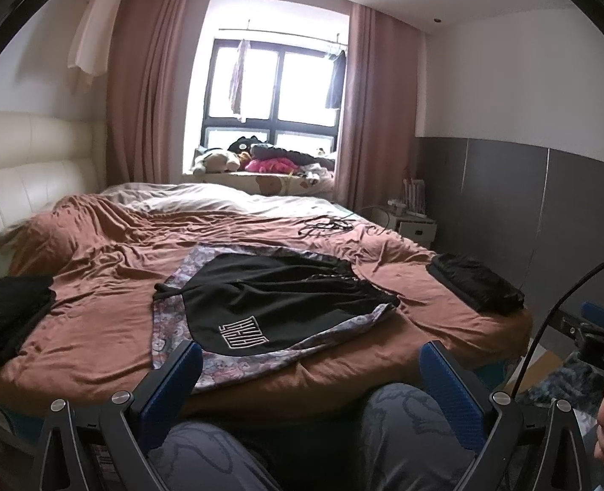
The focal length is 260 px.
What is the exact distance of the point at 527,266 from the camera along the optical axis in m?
1.15

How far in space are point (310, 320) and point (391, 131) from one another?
1987 millimetres

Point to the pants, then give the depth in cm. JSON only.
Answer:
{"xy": [277, 306], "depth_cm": 52.1}

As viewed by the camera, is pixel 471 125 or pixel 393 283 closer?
pixel 393 283

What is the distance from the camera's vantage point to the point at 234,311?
1.682 ft

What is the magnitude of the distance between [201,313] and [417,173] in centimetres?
223.7

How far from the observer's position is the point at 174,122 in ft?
4.99

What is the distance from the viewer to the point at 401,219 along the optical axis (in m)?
1.80

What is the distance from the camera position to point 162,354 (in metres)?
0.35

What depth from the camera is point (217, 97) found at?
2242 mm

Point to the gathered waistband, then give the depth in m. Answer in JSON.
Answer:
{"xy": [307, 280], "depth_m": 0.614}

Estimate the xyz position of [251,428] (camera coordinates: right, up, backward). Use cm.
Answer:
(-7.9, -27.4, -31.6)

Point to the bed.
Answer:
(349, 233)

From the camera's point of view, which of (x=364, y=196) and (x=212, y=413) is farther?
(x=364, y=196)

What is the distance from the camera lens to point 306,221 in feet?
4.16

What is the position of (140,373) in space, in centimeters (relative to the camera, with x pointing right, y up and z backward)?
(-25.0, -19.1, -30.5)

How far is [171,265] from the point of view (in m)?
0.70

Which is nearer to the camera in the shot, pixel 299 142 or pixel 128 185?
pixel 128 185

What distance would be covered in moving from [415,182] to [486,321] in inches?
67.98

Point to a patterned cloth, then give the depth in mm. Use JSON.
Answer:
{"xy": [171, 331], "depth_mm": 417}

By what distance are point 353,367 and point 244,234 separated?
2.438ft
